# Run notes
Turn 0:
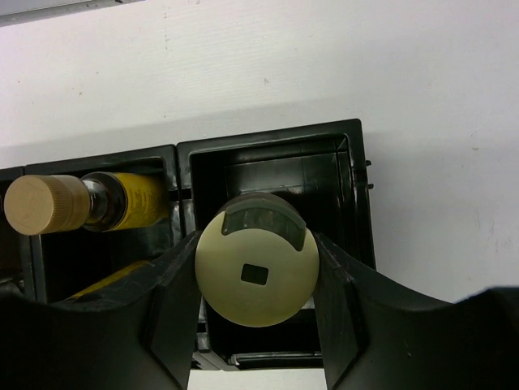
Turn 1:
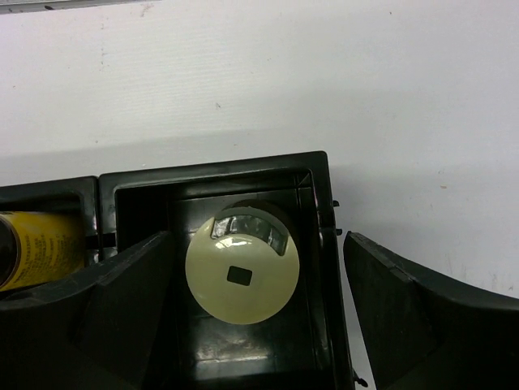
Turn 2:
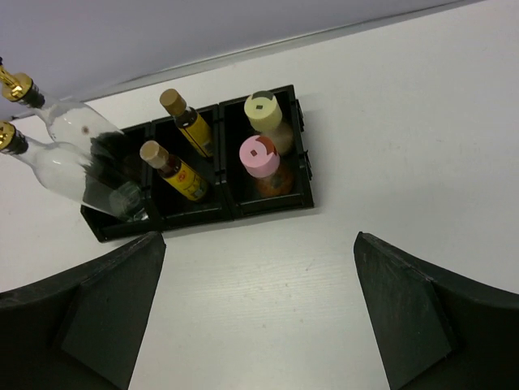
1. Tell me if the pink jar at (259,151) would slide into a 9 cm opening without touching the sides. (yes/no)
Yes
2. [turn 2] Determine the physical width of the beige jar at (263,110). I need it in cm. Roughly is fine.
4
